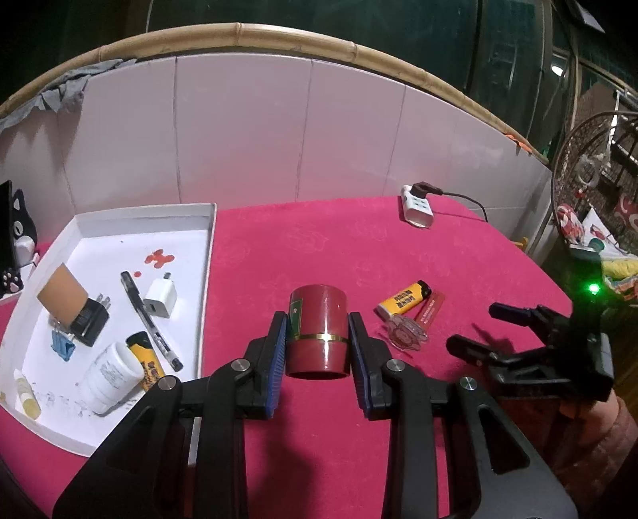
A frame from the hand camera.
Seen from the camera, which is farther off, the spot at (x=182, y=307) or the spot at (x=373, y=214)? spot at (x=373, y=214)
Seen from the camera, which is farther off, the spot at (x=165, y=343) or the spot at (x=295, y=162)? spot at (x=295, y=162)
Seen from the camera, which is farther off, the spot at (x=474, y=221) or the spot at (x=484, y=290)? spot at (x=474, y=221)
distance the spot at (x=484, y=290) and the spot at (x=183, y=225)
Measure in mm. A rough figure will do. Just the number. 451
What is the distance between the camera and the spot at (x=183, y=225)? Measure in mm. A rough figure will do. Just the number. 311
